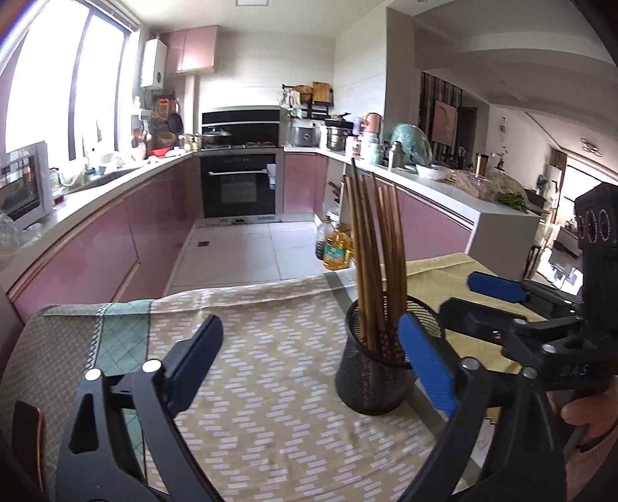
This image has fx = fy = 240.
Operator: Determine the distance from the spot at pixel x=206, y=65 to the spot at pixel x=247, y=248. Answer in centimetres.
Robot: 198.7 centimetres
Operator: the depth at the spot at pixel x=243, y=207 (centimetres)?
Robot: 232.7 centimetres
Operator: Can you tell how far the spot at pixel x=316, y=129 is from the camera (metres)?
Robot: 2.334 metres
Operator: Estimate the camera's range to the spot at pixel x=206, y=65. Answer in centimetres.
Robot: 172.3 centimetres
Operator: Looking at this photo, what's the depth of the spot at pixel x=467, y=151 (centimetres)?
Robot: 329.8 centimetres
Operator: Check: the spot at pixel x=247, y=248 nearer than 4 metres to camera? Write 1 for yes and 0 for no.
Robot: 1
